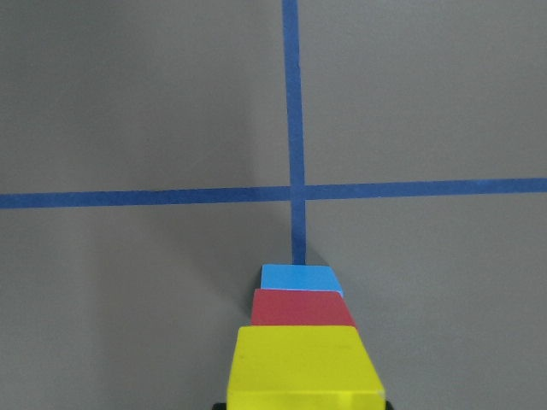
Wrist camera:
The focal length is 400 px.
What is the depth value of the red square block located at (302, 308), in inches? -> The red square block located at (302, 308) sits about 8.1 in away.
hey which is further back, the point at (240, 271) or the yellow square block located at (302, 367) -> The point at (240, 271) is the farther one.
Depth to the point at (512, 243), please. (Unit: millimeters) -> I'd say 277 mm.
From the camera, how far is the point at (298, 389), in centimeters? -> 13.2 cm, roughly.
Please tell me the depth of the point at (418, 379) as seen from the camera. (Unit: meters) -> That's 0.291 m.
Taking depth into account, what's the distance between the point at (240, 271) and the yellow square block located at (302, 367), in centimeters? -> Best guess: 13.9 cm.
